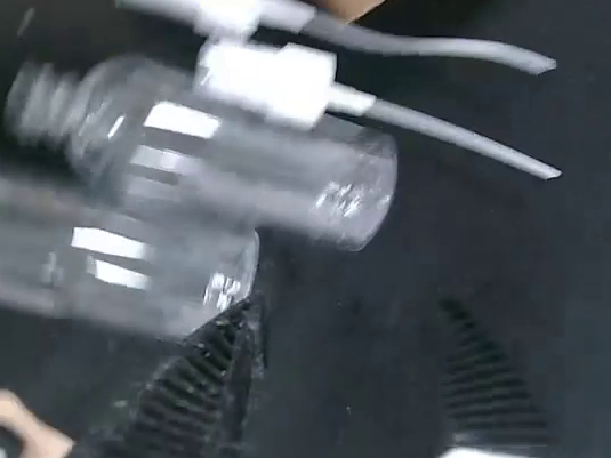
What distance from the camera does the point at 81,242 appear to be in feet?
0.554

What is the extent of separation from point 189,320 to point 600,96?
0.198m

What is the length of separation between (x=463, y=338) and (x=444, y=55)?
0.135m

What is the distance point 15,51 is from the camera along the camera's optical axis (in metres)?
0.166

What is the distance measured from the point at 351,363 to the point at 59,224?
0.120m

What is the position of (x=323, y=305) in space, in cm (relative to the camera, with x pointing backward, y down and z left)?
(-20.4, 3.0, -0.7)

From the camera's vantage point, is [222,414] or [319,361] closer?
[222,414]

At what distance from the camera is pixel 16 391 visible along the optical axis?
177mm

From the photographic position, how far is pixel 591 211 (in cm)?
23.3

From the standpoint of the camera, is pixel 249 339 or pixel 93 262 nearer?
pixel 249 339

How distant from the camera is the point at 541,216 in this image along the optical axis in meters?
0.226

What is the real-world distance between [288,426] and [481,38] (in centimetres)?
17.4

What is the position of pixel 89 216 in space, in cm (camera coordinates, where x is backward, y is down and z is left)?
(-16.8, -0.4, 6.9)

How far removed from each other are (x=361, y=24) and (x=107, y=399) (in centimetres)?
16.4

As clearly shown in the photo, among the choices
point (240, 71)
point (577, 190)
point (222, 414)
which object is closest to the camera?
point (222, 414)

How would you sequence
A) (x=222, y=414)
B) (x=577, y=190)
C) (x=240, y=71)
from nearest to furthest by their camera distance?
(x=222, y=414) < (x=240, y=71) < (x=577, y=190)

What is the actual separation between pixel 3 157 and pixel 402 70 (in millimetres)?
143

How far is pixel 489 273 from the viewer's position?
0.222m

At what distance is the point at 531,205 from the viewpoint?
0.224 meters

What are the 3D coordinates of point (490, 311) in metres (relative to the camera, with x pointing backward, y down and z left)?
(-0.225, 0.036, -0.081)

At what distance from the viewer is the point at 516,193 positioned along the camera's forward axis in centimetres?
22.1

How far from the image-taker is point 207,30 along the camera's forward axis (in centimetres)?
17.7

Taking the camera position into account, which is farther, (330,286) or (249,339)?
(330,286)
